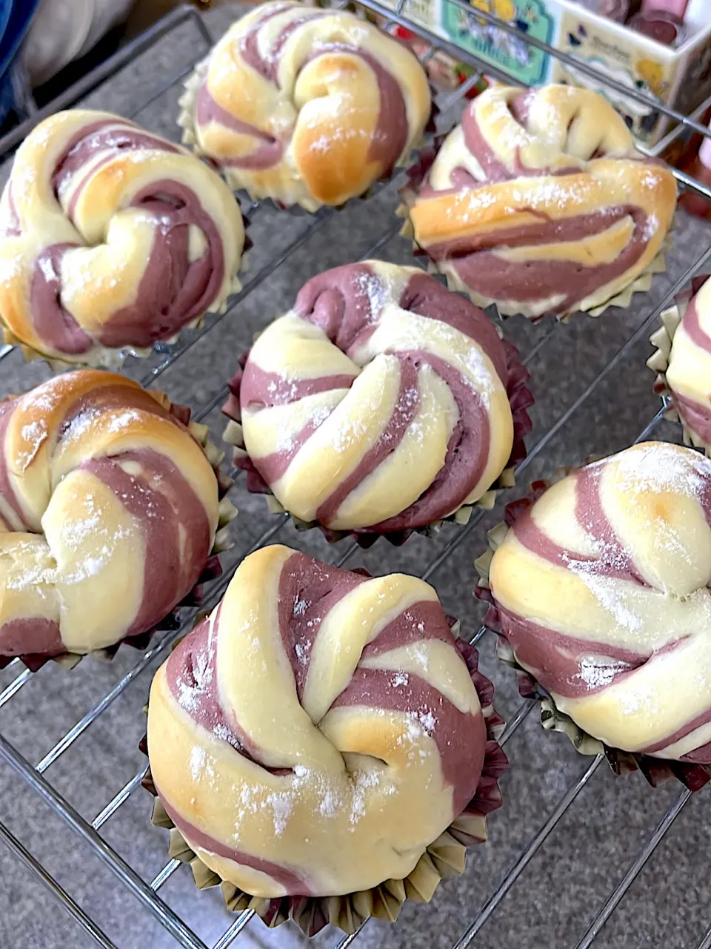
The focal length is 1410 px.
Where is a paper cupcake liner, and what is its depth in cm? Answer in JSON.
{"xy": [386, 890], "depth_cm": 35.0}
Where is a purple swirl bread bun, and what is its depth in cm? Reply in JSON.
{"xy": [321, 734], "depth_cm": 33.8}
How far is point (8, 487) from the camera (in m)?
0.377
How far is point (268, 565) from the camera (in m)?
0.351
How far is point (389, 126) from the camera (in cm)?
44.9
